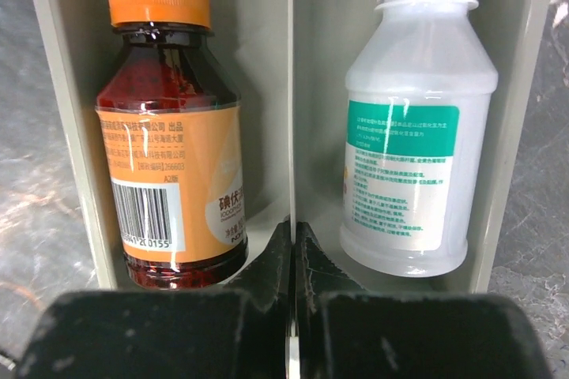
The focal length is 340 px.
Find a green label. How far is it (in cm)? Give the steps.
Location: (407, 130)
Endpoints: (347, 127), (456, 132)
Span in the image = √((456 − 347)² + (132 − 127)²) = 109 px
Actual span ≈ 3.4 cm
Depth = focal length × actual span ÷ span in the image = 340 × 3.4 ÷ 109 = 10.6 cm
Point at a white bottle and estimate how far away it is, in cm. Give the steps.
Location: (421, 78)
Endpoints: (347, 134), (482, 140)
Span in the image = √((482 − 347)² + (140 − 134)²) = 135 px
Actual span ≈ 4.2 cm
Depth = focal length × actual span ÷ span in the image = 340 × 4.2 ÷ 135 = 10.6 cm
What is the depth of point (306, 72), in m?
0.14
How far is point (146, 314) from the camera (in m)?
0.03
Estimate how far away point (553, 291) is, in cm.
18.1
